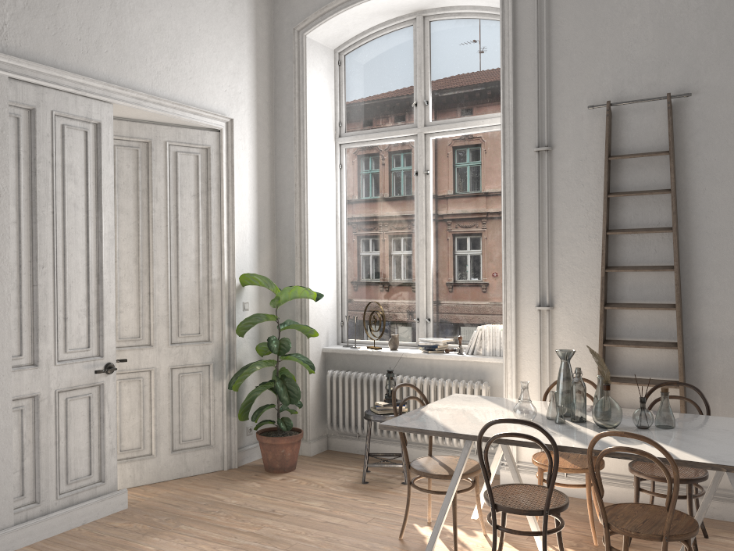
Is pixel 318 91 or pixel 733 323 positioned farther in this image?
pixel 318 91

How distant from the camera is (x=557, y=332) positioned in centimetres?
506

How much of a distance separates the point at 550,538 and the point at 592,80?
10.2 feet

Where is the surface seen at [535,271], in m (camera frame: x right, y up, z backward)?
(1.24, 0.03, -5.14)

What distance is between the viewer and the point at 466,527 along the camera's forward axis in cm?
441

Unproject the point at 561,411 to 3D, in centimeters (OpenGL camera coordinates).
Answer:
(108, -75, -386)

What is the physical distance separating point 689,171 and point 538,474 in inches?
87.4

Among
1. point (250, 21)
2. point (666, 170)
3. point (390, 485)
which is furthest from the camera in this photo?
point (250, 21)

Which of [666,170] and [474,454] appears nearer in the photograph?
[666,170]

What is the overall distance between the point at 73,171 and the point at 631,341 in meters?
3.92

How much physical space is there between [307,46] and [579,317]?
3.33 m

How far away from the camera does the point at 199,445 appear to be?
562 centimetres

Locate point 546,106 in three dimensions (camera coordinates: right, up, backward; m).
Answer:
(1.30, 1.22, -5.04)

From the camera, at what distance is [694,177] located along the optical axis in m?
4.60

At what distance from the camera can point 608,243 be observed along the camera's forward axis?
487 cm

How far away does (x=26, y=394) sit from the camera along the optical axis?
4202mm

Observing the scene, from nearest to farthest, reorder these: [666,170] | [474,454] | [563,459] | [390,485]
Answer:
[563,459] < [666,170] < [390,485] < [474,454]

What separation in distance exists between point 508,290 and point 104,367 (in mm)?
2956

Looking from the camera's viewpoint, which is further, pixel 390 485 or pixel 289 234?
pixel 289 234

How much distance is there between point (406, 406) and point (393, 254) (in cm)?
138

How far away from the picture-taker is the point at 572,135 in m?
4.99

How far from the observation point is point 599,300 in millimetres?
4911

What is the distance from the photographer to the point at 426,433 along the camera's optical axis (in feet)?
12.3
